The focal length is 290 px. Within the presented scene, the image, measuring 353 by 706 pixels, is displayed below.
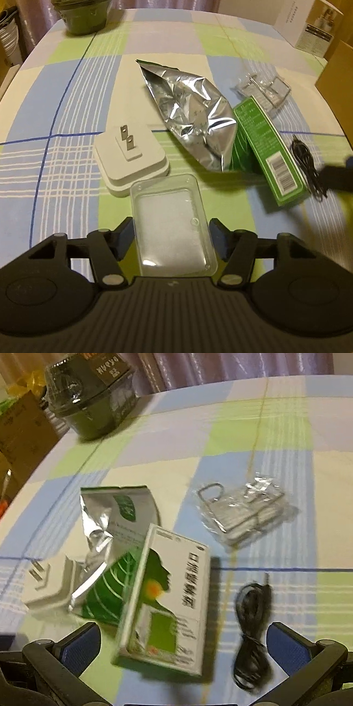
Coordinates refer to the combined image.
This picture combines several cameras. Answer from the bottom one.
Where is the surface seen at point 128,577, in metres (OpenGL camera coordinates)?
(-0.040, -0.039, -0.238)

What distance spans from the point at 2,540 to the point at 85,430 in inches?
10.07

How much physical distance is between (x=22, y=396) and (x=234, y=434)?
1163 millimetres

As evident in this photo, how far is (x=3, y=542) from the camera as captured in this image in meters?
0.414

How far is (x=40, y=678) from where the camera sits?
67 millimetres

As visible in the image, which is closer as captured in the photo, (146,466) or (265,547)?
(265,547)

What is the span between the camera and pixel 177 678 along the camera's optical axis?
0.652 ft

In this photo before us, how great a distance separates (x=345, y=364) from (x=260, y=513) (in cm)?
104.4

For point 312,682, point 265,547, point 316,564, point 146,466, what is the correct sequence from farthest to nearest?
point 146,466 → point 265,547 → point 316,564 → point 312,682

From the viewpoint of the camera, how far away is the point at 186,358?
1.286 meters

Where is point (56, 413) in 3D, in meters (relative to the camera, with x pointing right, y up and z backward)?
(-0.222, 0.221, -0.481)

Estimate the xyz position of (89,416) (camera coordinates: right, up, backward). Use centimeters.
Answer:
(-15.8, 21.0, -49.2)

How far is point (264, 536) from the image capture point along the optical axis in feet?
0.872

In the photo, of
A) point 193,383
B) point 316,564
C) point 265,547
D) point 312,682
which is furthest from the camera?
point 193,383

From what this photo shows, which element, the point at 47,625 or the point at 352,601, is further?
the point at 47,625

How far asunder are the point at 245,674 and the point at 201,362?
1460 mm

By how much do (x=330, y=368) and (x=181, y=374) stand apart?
754 millimetres

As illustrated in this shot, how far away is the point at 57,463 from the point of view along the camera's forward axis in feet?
1.737

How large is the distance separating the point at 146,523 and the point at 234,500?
91 mm

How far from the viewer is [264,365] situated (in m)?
1.230

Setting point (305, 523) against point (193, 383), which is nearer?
point (305, 523)

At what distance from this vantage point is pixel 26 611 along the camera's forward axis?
0.297 meters

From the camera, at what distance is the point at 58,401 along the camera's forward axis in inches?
18.18
